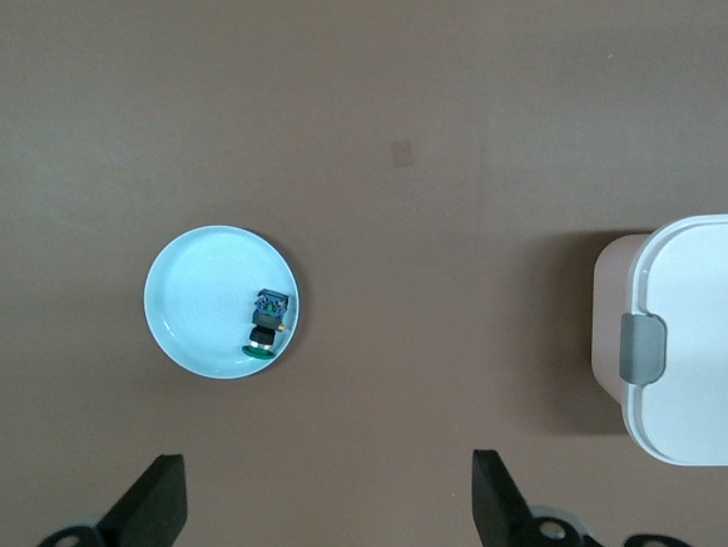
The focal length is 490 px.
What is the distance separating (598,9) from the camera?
0.548m

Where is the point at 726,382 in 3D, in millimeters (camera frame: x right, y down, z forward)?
(337, 101, 449)

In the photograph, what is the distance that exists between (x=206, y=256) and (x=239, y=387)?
0.169 m

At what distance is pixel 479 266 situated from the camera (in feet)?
1.924

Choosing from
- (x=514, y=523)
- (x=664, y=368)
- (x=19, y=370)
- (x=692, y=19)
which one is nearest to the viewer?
(x=514, y=523)

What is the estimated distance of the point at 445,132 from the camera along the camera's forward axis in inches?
22.34

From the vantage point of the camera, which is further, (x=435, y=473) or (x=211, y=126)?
(x=435, y=473)

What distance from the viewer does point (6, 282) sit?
59.7 cm

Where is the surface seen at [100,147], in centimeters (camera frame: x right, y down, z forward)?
(-31.4, -15.0, 57.5)

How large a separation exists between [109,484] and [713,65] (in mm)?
899

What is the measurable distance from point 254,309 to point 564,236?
0.384 meters

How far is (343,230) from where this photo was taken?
22.97 inches

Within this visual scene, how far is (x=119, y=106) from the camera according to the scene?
0.569m

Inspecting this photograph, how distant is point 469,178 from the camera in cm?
57.4

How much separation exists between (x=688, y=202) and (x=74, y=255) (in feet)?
2.439

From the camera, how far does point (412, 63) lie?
558 millimetres

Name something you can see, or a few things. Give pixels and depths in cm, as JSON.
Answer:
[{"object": "table", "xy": [331, 503], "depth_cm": 62.7}]

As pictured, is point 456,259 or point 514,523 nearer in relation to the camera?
point 514,523
